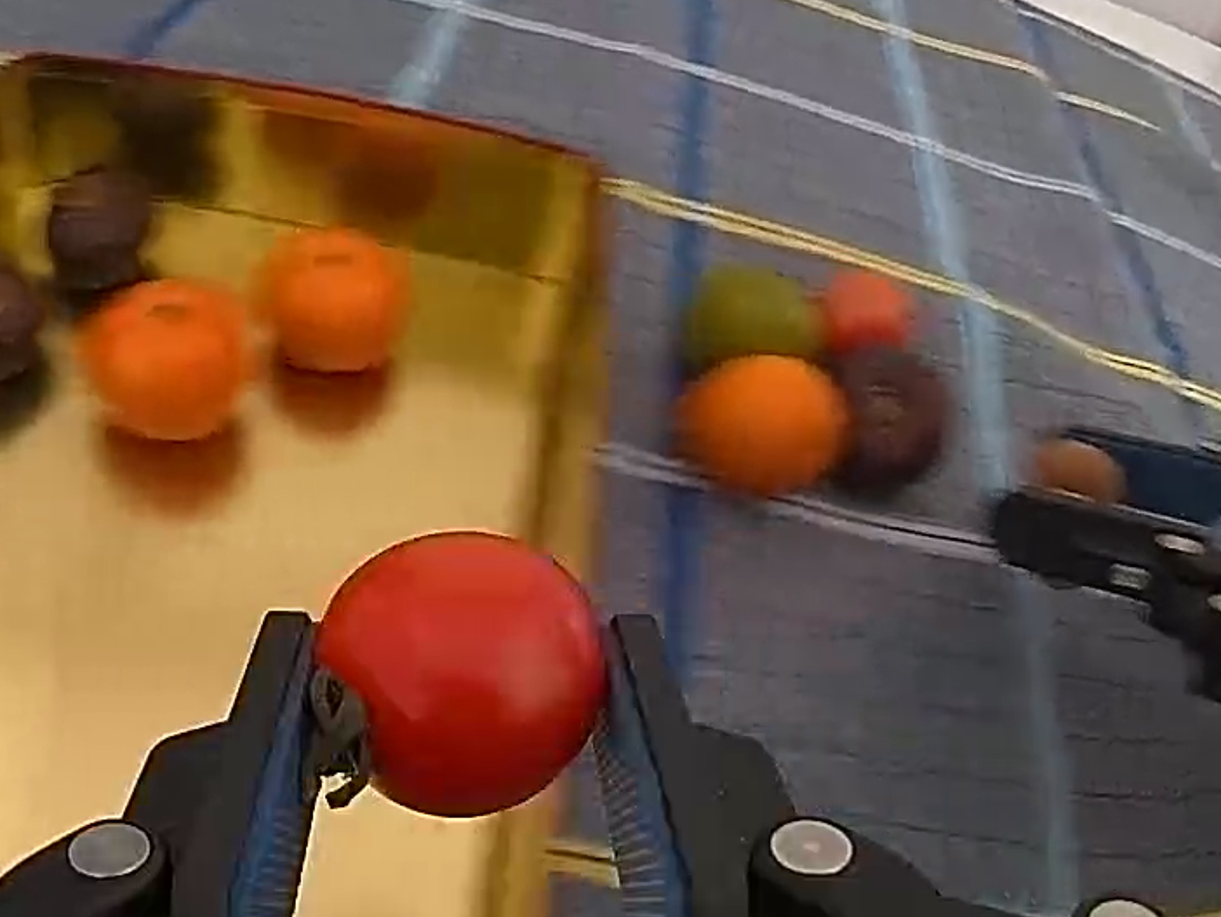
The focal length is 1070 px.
Starting at the small red tomato located at [465, 648] in the picture, which horizontal direction leads toward the green fruit located at [745, 310], right or left? Right.
If I put my fingers on the right side of the small red tomato located at [465, 648], from the camera's view, are they between the small red tomato located at [465, 648] and the green fruit located at [745, 310]? Yes.
If the image is read out row by row starting from the top, is the small red tomato located at [465, 648] reached before the green fruit located at [745, 310]? No.
Between the large dark brown fruit located at [900, 411] and the image centre, which has the larger pixel x-coordinate, the object or the centre? The object.
Which would a tape measure from the camera show a smaller reading for, the small red tomato located at [465, 648] or the green fruit located at [745, 310]? The small red tomato.
Reading the picture as a north-up map, is the large dark brown fruit located at [900, 411] further north than the small red tomato located at [465, 648]? Yes.
